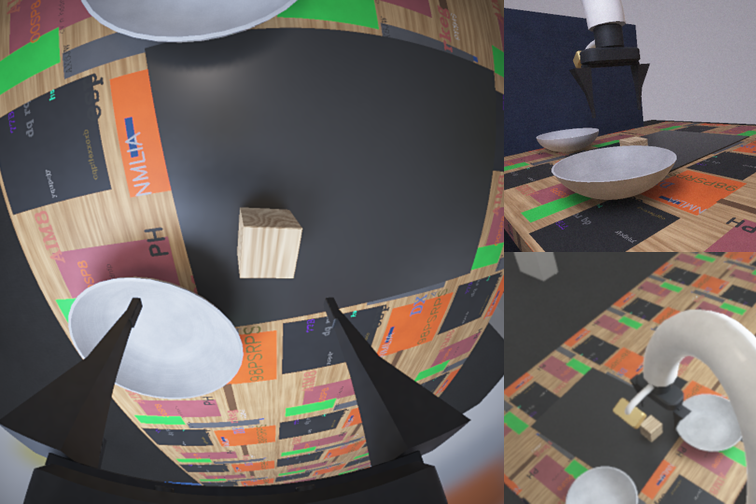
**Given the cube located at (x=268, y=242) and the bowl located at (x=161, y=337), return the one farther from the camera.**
the bowl

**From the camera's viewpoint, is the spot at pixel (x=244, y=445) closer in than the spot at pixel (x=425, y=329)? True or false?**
false

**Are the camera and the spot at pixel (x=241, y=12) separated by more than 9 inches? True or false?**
false

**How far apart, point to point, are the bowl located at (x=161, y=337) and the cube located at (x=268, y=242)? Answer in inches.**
~7.1 inches

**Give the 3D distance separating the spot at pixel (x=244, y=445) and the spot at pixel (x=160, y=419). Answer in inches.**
~8.7 inches

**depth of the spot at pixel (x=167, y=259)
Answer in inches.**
~9.5 inches

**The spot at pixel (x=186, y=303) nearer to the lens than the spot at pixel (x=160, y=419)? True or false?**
true

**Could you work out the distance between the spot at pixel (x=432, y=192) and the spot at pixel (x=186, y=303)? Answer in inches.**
~11.4 inches

